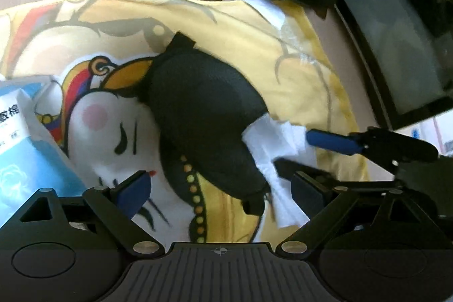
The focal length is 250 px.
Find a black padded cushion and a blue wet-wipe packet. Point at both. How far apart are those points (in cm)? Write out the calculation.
Black padded cushion: at (201, 103), depth ≈ 20.3 cm
Blue wet-wipe packet: at (9, 156), depth ≈ 10.6 cm
Difference across the image ≈ 11.0 cm
Depth difference = 20.3 - 10.6 = 9.7 cm
Straight-line distance = sqrt(difference across the image^2 + depth difference^2) = sqrt(11.0^2 + 9.7^2) = 14.7 cm
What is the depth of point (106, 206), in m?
0.08
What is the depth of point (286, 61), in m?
0.29
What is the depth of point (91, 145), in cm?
17.2
